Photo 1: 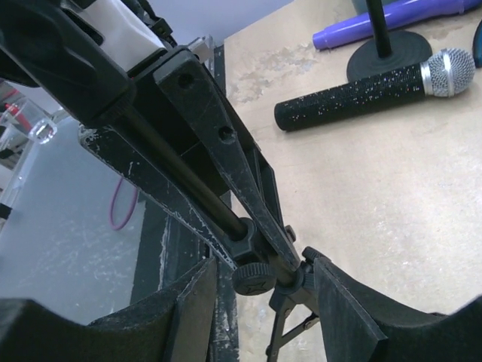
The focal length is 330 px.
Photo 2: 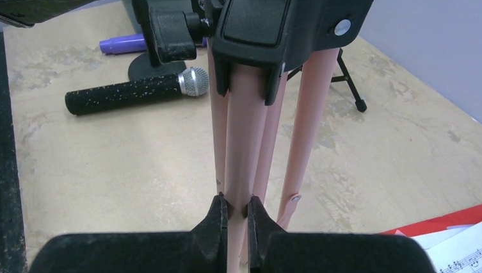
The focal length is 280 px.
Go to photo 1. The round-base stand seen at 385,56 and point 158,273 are forty centimetres apart.
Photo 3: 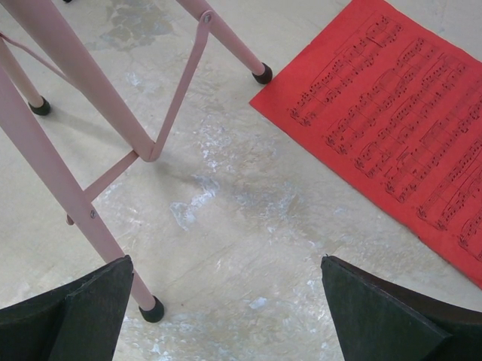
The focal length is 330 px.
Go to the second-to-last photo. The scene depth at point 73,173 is forty-one centimetres.
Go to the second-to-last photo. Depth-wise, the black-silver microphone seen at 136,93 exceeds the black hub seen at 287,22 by thirty-eight centimetres.
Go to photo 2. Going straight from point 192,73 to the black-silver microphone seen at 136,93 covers ten centimetres.
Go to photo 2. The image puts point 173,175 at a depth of forty-one centimetres.
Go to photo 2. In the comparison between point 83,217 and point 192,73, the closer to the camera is point 83,217.
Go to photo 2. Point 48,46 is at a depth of fifty-eight centimetres.
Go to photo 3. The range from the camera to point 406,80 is thirty-six centimetres.
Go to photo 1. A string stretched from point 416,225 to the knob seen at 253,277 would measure twenty-one centimetres.
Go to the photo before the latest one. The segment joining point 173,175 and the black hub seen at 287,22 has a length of thirty-five centimetres.
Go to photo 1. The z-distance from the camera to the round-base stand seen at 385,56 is forty-one centimetres.
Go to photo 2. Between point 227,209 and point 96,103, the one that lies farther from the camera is point 96,103.
